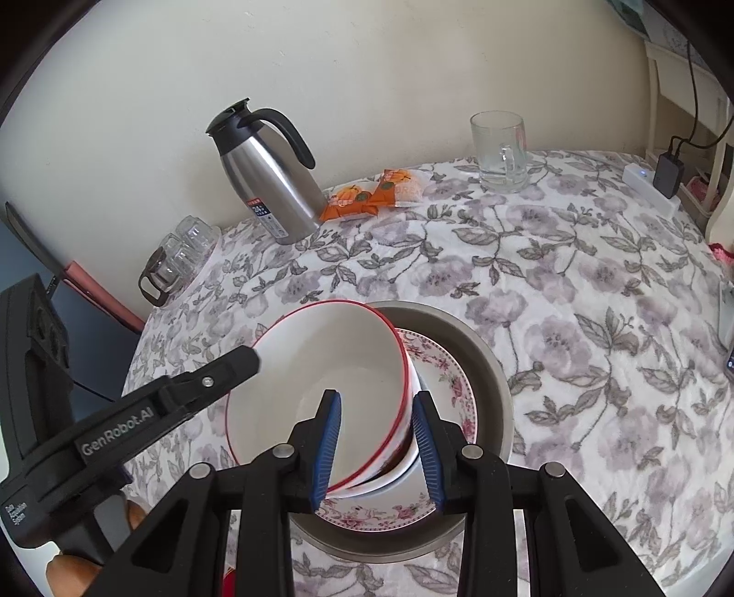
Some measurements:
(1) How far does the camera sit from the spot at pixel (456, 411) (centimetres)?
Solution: I'd estimate 21.8 cm.
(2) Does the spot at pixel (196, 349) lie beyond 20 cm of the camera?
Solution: yes
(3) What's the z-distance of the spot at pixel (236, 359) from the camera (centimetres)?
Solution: Somewhere near 14.3 cm.
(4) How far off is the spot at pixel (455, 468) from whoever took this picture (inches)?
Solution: 2.8 in, roughly.
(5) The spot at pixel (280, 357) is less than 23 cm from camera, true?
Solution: yes
